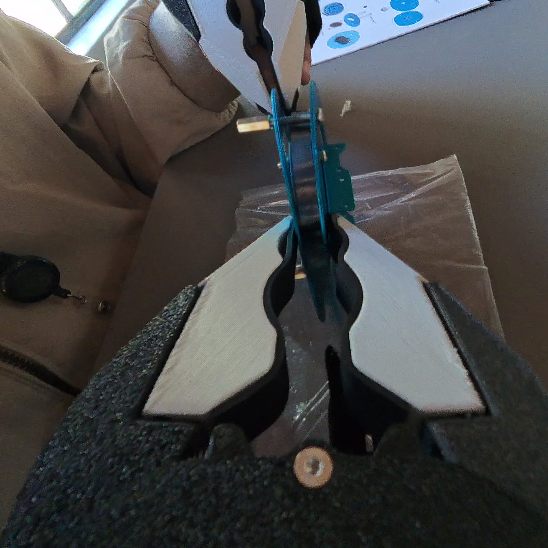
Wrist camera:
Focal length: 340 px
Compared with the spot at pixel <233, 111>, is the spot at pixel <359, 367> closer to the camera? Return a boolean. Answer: true
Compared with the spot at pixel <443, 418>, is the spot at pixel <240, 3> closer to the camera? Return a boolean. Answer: false
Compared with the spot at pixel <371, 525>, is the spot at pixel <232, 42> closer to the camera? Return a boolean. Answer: false
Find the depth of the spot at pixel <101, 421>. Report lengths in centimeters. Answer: roughly 6.9 centimeters
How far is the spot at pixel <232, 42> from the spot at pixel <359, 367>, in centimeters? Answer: roughly 18.6 centimeters
